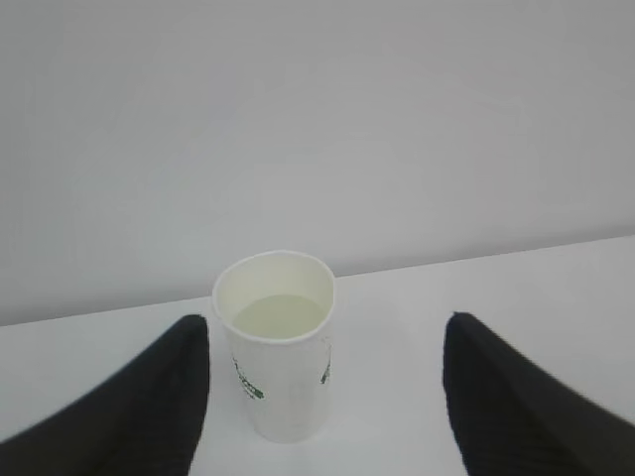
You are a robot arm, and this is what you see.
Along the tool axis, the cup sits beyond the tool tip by 142mm.
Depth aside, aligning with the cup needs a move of 24mm to the left and 114mm down.
